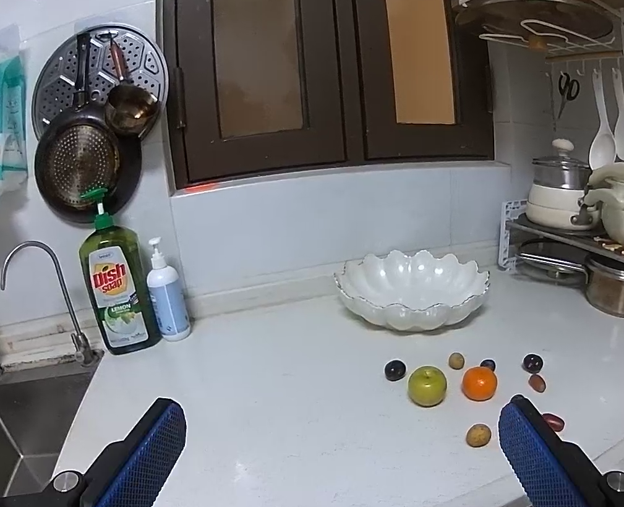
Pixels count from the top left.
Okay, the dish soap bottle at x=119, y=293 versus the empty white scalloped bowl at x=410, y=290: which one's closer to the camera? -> The dish soap bottle
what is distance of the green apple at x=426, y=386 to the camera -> Approx. 0.416 m
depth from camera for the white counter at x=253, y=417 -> Approx. 0.444 m
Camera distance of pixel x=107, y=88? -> Approx. 0.602 m
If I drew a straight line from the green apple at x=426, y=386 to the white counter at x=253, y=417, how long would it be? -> Approx. 0.217 m
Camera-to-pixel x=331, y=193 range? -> Approx. 0.768 m
